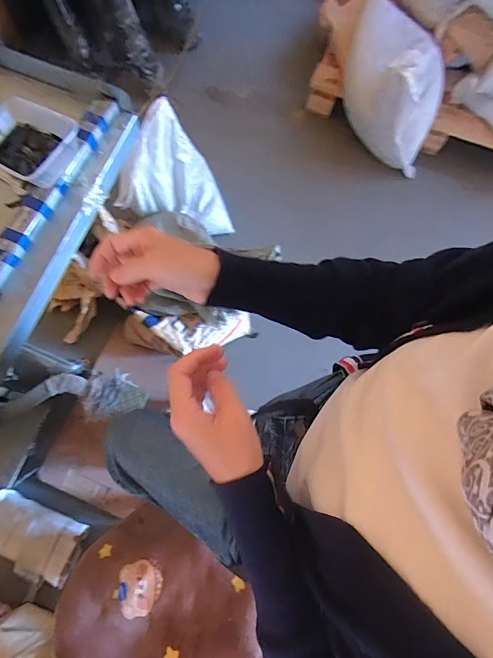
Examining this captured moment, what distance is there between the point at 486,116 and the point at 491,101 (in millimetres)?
48

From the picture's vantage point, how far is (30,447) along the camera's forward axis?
1140mm

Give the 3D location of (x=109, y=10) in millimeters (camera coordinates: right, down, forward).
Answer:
(-482, -1094, 1408)

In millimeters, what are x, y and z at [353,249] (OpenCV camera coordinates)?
(553, -406, 2140)

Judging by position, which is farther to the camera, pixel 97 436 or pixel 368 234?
pixel 368 234

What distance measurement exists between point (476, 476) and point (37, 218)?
1.928 feet

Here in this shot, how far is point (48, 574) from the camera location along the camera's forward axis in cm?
100.7

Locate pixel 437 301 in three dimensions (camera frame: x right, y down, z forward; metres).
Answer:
(0.125, -0.017, 0.272)

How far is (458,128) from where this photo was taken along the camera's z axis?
5.176 ft

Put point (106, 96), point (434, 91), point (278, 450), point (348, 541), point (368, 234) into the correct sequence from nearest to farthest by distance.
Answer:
point (348, 541), point (278, 450), point (106, 96), point (434, 91), point (368, 234)

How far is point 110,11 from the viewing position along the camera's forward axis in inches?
55.54

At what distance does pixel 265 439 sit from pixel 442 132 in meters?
1.60

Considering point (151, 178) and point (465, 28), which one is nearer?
point (151, 178)

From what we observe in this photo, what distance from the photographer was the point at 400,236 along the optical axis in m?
2.07

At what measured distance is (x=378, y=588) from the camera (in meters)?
0.19

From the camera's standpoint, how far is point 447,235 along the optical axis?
204.8 cm

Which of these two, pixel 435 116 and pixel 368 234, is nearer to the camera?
pixel 435 116

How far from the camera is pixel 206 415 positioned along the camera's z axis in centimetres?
27.9

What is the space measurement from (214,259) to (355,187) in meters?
1.70

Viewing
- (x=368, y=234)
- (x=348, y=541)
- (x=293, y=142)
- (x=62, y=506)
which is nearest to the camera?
(x=348, y=541)

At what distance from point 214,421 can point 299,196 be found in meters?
1.86

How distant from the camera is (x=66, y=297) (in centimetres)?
133.4

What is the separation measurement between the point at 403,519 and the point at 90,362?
1293 millimetres
